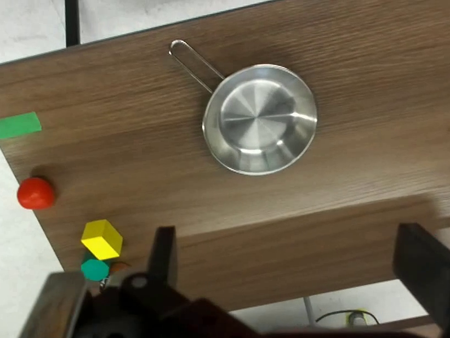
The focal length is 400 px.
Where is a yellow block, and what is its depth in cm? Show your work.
Position in the image: (102, 239)
Endpoints: (87, 223), (117, 256)
Span in pixels = √((117 − 87)² + (256 − 223)²) = 45 px
True span ≈ 6.1 cm
Depth = focal length × true span ÷ span in pixels = 400 × 6.1 ÷ 45 = 54.2 cm
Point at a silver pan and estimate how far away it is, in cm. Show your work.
Position in the image: (260, 117)
Endpoints: (222, 164), (248, 67)
Span in pixels = √((248 − 222)² + (164 − 67)²) = 100 px
True span ≈ 12.1 cm
Depth = focal length × true span ÷ span in pixels = 400 × 12.1 ÷ 100 = 48.4 cm
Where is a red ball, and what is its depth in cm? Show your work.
Position in the image: (36, 192)
Endpoints: (36, 177), (36, 209)
Span in pixels = 209 − 177 = 32 px
True span ≈ 3.9 cm
Depth = focal length × true span ÷ span in pixels = 400 × 3.9 ÷ 32 = 48.8 cm
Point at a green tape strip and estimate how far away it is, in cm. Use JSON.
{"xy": [21, 124], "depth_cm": 47.5}
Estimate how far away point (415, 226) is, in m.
0.151
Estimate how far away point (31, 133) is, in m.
0.482
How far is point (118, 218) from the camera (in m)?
0.549
